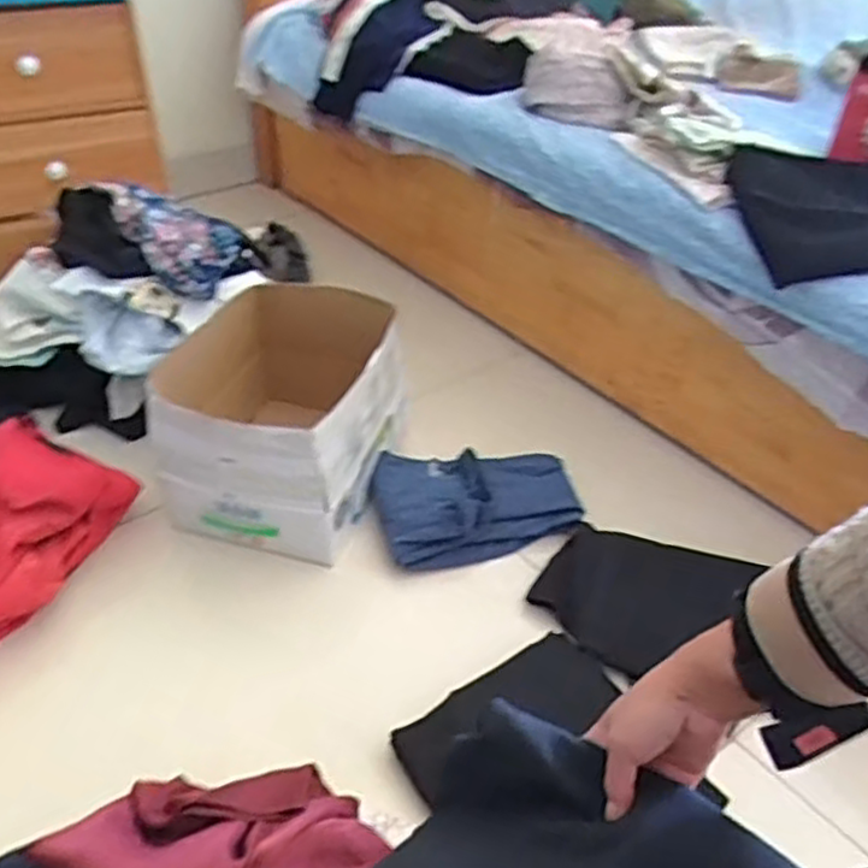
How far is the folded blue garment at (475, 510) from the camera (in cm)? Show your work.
Edges: (375, 514), (582, 504)
Real span ≈ 32.4 cm
Span in pixels = √((582 - 375)² + (514 - 504)²) = 207 px
Focal length ≈ 820 px
Distance from the camera = focal length · real span / span in pixels = 820 · 32.4 / 207 = 128.3 cm
